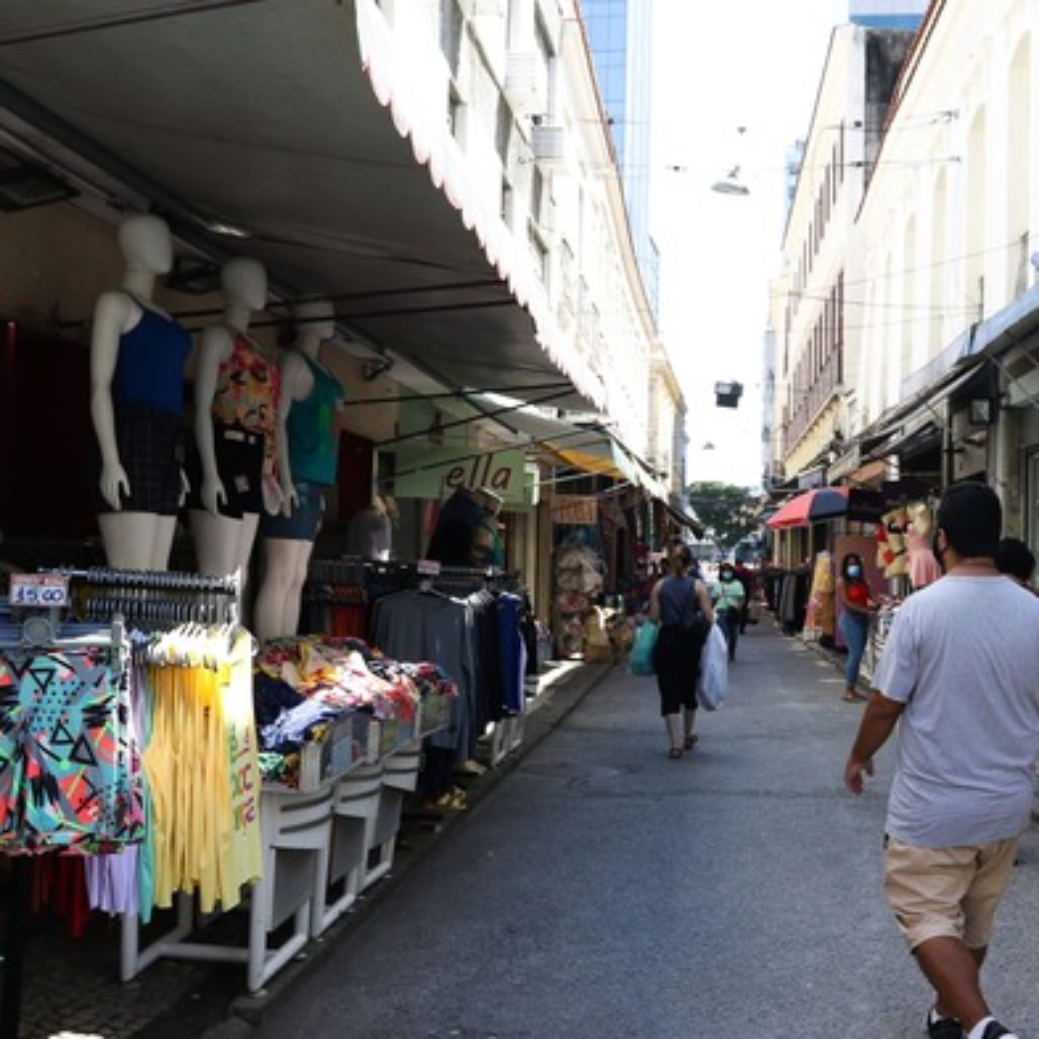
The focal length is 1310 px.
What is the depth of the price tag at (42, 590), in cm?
327.1
